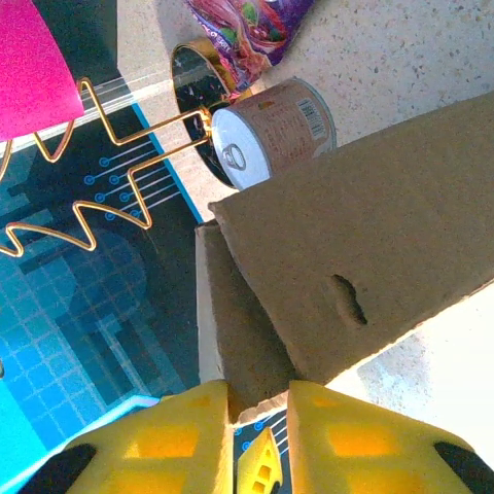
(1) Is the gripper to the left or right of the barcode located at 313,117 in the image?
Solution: left
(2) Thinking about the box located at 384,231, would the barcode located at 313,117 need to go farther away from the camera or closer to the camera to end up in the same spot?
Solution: closer
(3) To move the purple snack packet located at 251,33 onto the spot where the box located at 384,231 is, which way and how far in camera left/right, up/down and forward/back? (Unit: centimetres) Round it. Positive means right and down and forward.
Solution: 4, 14, -16
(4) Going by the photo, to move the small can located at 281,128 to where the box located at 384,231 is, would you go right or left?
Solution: right
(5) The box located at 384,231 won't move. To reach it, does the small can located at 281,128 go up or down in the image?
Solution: down
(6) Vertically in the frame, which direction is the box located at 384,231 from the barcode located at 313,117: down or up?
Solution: down
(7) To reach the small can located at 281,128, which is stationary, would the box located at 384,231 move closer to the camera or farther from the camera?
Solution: farther
